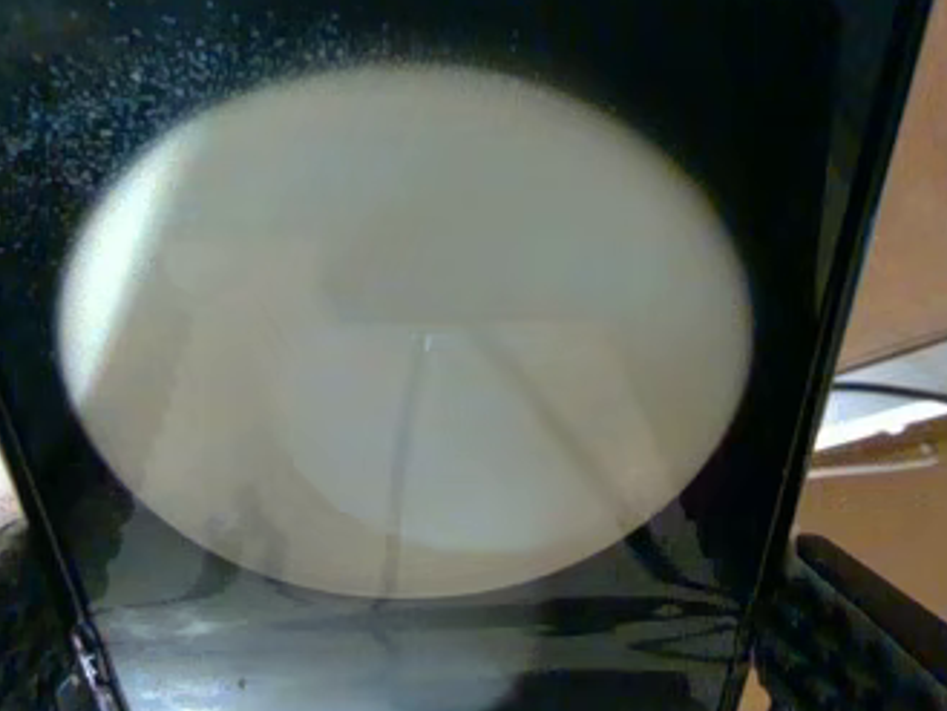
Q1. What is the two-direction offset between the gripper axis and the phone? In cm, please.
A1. 0.2 left / 5.7 up

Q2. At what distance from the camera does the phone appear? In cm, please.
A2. 6.3

